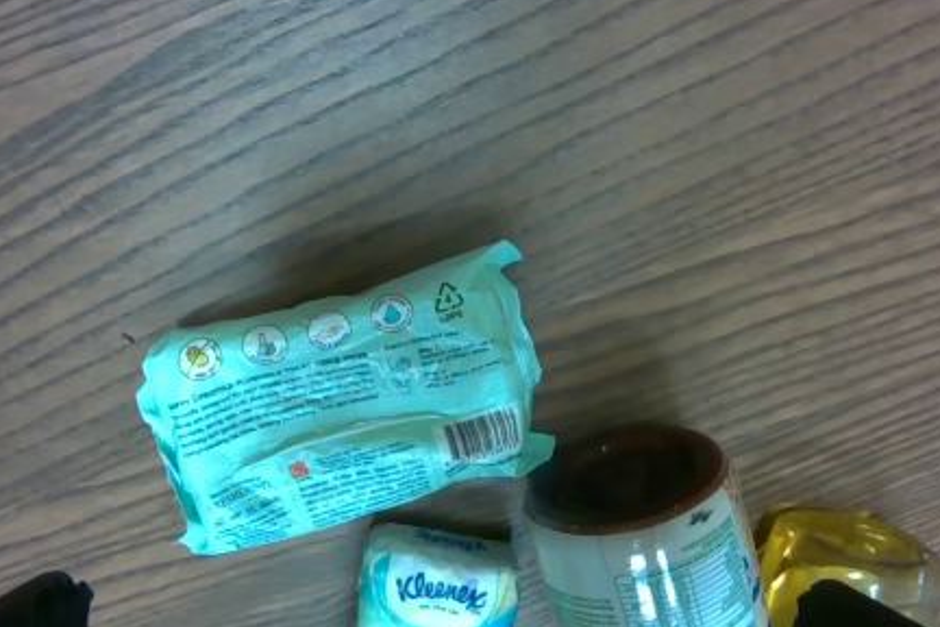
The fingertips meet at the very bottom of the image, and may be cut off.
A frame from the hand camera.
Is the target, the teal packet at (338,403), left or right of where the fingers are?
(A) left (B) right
(A)
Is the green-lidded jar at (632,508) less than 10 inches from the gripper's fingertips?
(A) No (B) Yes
(B)
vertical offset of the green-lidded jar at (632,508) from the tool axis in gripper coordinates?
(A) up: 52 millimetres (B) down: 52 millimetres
(B)
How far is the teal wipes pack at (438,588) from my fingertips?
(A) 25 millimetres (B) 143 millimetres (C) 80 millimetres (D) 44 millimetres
(B)
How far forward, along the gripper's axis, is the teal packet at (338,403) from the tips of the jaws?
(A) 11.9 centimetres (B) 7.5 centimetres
(A)
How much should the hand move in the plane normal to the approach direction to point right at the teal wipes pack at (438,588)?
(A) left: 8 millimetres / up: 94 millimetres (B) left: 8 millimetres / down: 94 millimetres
(B)
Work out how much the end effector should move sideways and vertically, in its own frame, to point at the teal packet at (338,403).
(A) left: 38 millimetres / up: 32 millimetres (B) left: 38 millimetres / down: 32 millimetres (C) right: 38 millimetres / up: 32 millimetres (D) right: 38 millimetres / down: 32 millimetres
(B)
